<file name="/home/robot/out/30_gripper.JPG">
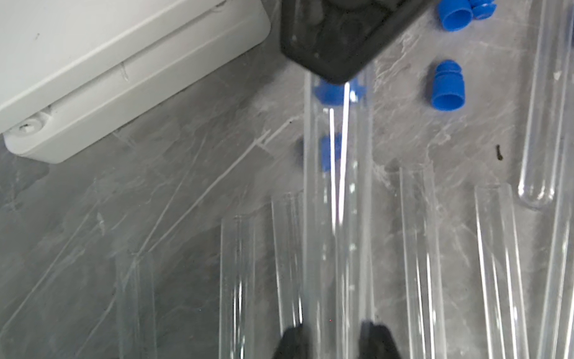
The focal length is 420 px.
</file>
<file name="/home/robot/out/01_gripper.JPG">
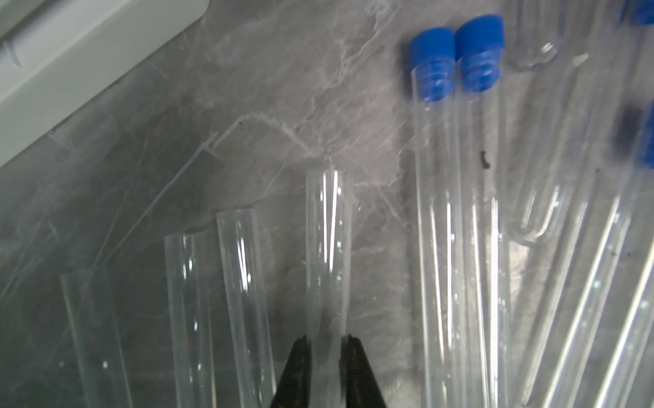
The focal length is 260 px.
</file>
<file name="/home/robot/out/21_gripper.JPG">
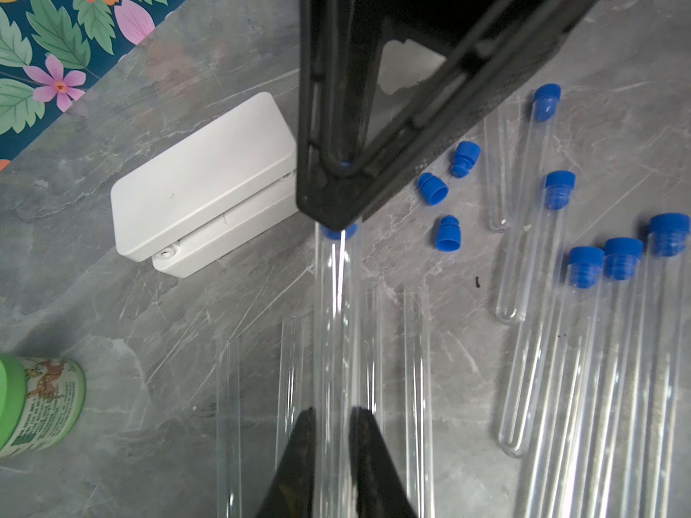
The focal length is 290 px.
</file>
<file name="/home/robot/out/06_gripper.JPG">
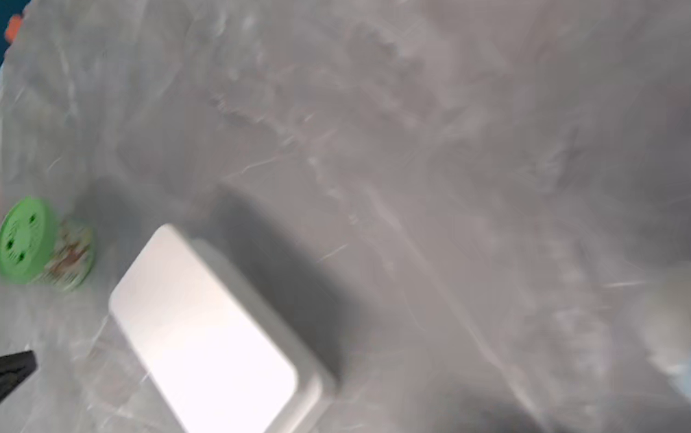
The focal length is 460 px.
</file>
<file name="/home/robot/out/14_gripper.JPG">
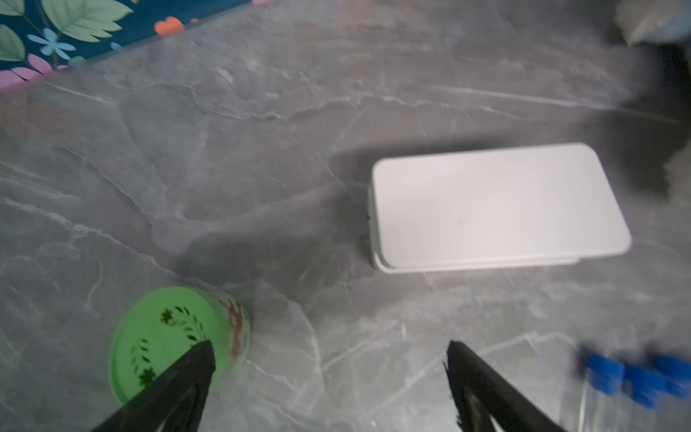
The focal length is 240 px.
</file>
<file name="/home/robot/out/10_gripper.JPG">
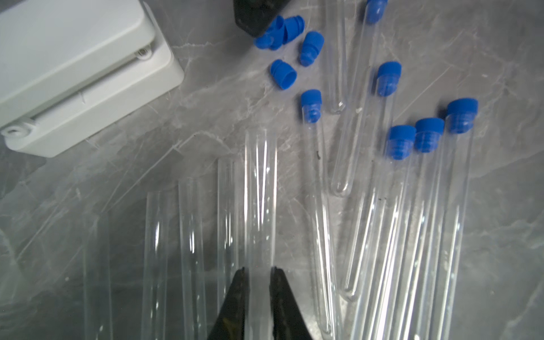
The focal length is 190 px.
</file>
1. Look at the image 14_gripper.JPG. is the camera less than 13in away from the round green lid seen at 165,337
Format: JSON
{"estimate": true}
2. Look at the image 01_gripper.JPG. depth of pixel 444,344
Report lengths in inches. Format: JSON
{"estimate_in": 4.1}
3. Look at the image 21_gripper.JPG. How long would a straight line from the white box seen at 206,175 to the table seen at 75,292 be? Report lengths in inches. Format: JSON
{"estimate_in": 7.4}
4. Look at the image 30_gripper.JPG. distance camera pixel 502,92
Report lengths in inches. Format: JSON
{"estimate_in": 7.3}
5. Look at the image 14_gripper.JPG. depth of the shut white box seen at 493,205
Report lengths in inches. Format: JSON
{"estimate_in": 5.7}
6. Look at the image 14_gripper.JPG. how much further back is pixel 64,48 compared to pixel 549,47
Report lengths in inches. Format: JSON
{"estimate_in": 2.1}
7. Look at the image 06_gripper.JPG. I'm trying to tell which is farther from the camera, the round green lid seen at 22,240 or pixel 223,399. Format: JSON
{"estimate": "round green lid seen at 22,240"}
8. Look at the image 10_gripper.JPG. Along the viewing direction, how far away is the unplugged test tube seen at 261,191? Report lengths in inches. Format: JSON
{"estimate_in": 5.7}
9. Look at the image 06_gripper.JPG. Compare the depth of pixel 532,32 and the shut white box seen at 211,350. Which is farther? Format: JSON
{"estimate": "pixel 532,32"}
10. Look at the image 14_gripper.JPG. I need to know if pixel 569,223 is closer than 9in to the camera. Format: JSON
{"estimate": true}
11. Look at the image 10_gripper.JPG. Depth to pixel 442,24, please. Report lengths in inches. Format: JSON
{"estimate_in": 6.2}
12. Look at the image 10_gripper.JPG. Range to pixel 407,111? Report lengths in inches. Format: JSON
{"estimate_in": 5.8}
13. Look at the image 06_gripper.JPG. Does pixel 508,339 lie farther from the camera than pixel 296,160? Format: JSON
{"estimate": false}
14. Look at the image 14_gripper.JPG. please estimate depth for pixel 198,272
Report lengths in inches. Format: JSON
{"estimate_in": 8.0}
